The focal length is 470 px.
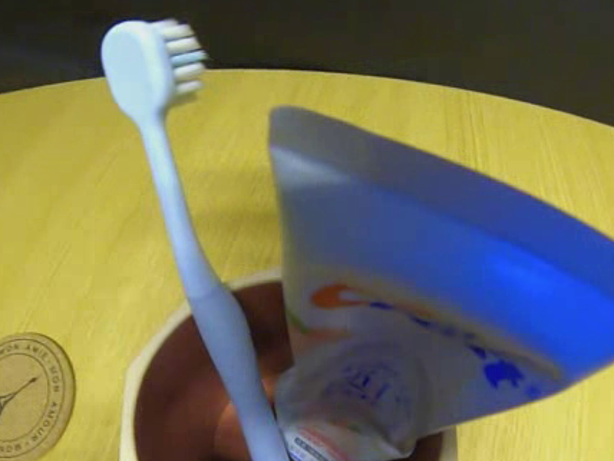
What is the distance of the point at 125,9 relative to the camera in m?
0.344

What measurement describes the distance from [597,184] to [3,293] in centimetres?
40.9

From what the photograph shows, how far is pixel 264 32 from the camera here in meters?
0.363

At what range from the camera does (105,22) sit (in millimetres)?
359

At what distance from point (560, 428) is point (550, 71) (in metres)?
0.306

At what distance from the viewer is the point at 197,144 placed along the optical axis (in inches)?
12.96

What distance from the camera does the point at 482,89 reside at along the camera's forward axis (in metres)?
0.366

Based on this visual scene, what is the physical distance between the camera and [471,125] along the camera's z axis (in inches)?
12.88

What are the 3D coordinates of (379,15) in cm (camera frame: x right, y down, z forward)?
(5.7, -19.6, 32.4)

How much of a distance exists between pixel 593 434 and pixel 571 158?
0.222 m

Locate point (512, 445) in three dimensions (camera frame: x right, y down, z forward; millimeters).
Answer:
(99, 107, 177)

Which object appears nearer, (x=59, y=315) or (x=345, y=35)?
(x=59, y=315)

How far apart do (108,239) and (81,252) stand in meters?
0.020

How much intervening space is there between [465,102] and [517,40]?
0.254ft

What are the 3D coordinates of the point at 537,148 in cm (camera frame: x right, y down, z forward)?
(16.8, -7.7, 30.9)

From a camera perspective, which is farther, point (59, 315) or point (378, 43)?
point (378, 43)

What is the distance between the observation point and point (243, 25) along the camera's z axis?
0.357 m

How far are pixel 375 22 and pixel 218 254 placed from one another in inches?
9.60

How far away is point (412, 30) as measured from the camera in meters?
0.332

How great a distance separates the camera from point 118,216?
0.279 metres
